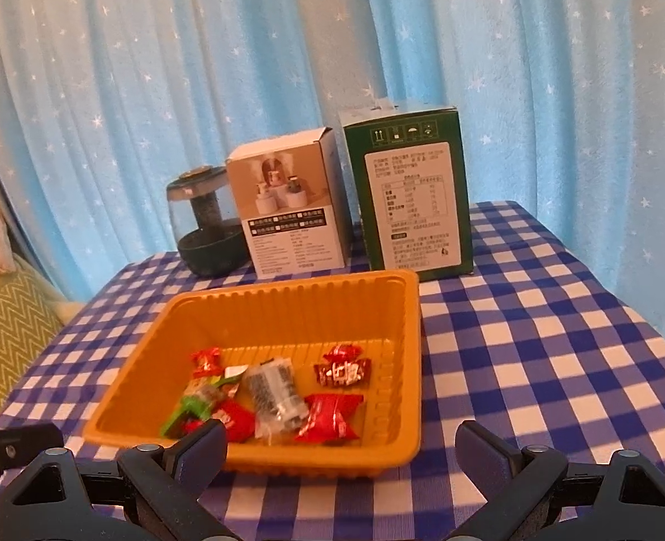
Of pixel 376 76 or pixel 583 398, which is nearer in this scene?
pixel 583 398

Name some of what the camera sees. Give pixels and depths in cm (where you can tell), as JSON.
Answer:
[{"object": "orange plastic tray", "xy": [287, 302], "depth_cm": 42.1}, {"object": "dark glass jar", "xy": [206, 230]}, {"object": "white product box", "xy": [290, 207], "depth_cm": 56.0}, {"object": "green carton", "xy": [410, 191], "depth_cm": 45.7}]

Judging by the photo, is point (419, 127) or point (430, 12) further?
point (430, 12)

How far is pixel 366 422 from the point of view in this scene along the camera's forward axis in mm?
325

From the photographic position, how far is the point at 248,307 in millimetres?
432

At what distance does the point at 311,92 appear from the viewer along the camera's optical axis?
0.827 m

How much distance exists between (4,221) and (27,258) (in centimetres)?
17.3

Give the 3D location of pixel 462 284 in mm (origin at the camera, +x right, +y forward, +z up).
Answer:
(154, 482, -14)

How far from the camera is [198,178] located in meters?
0.614

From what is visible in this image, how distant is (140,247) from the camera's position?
1.093 metres

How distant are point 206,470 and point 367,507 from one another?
0.658ft

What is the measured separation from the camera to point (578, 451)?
0.249 m

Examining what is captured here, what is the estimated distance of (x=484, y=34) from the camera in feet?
1.931

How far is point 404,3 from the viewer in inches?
25.90

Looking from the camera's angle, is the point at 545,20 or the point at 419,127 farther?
the point at 545,20

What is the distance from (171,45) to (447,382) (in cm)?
86.9

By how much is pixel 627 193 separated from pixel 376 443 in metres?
0.697

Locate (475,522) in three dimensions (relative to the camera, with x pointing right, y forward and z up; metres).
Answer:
(0.024, 0.058, -0.041)
